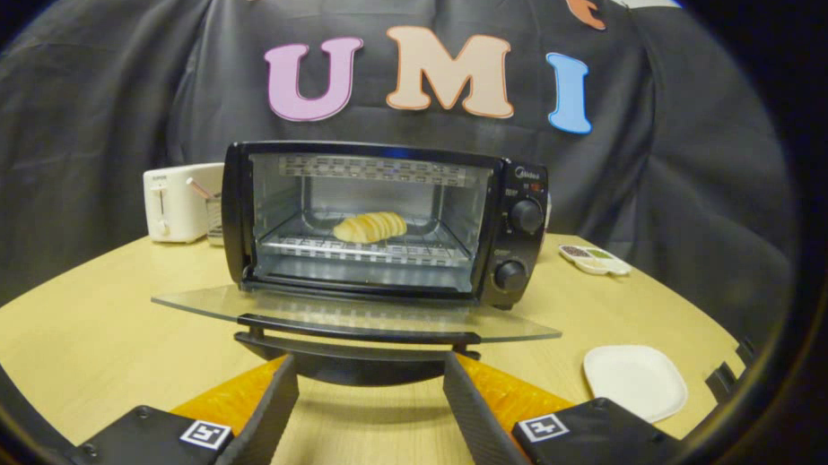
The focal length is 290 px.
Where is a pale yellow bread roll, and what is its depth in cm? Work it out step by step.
Location: (375, 226)
Opposite edges: (334, 233), (404, 222)
Apparent size = √((404 - 334)² + (233 - 222)²) = 71 px
Actual size ≈ 9.3 cm
Depth = focal length · actual size / apparent size = 290 · 9.3 / 71 = 38.0 cm
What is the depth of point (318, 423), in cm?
17.9
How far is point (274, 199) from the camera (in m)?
0.359
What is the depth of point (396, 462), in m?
0.145
